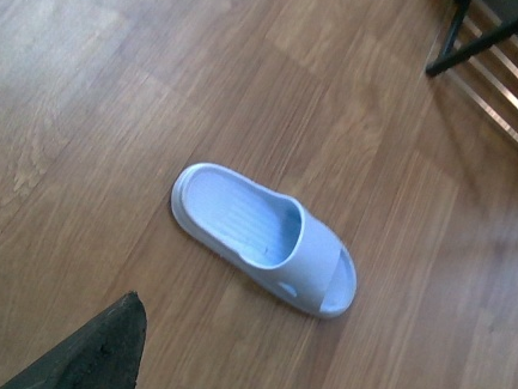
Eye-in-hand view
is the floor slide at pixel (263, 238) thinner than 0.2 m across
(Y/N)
Y.
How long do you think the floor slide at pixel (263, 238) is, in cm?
24.4 cm.
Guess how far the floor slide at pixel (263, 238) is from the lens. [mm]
535 mm.
